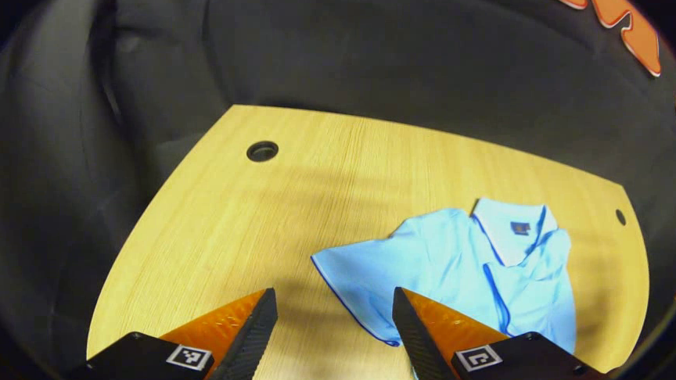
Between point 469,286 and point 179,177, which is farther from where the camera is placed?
point 179,177

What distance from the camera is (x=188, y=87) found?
1.387 feet

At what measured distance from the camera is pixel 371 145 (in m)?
0.449

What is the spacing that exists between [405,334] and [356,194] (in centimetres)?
27.0

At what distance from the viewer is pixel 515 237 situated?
11.97 inches

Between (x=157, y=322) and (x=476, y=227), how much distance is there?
448 millimetres

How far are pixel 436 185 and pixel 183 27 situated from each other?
586 millimetres

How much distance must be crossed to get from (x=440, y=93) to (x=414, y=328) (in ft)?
1.445

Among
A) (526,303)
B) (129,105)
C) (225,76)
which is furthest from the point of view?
(225,76)

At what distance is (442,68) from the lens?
1.168 feet

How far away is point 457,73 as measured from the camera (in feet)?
1.163

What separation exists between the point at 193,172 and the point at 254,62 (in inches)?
11.22

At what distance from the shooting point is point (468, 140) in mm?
477

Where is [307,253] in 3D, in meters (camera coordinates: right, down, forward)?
(-0.037, 0.089, 0.297)

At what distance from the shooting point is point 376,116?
1.627 ft

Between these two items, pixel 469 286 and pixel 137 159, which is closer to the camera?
pixel 469 286

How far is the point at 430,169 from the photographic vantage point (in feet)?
1.352

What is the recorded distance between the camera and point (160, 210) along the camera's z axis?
0.323 metres

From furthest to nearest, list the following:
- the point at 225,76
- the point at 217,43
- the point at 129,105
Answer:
1. the point at 225,76
2. the point at 217,43
3. the point at 129,105

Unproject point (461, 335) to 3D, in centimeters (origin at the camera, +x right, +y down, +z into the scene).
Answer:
(5.6, 7.4, 8.4)

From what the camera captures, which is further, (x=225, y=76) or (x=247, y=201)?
(x=225, y=76)

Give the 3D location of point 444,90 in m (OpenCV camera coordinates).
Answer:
(0.194, -0.207, 0.395)

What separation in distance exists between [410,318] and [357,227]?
0.718 ft
